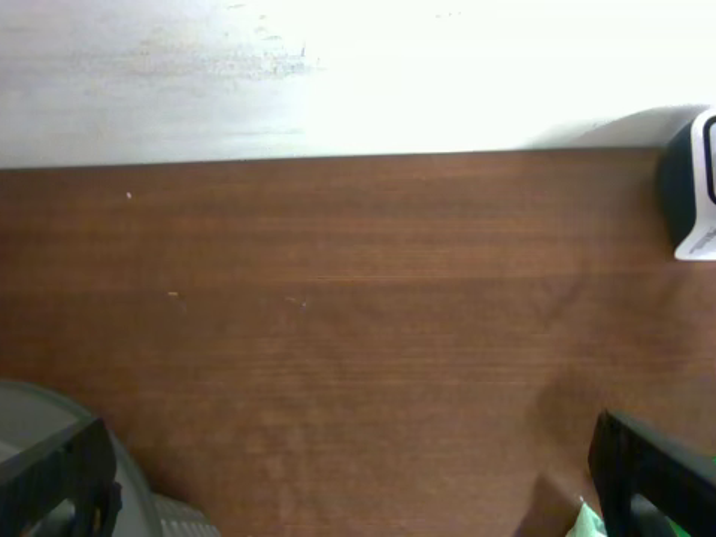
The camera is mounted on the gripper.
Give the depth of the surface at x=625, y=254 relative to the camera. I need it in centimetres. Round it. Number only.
49
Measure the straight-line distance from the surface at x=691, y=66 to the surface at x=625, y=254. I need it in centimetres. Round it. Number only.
18
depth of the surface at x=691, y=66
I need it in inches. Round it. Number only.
17
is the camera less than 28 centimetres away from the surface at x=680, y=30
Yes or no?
no
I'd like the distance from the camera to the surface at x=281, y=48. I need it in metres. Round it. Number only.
0.41
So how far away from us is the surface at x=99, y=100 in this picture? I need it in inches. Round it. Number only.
18
